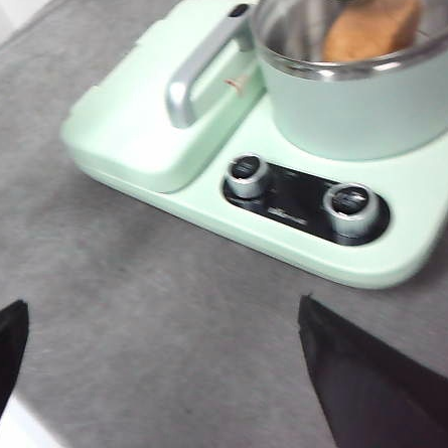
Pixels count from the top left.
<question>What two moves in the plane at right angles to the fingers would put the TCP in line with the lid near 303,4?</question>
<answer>Just 0.114 metres to the right and 0.090 metres up.</answer>
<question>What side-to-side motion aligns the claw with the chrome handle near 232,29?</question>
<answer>About 0.061 metres to the right, I think.</answer>
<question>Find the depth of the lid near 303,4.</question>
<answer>Close to 0.370 metres.</answer>
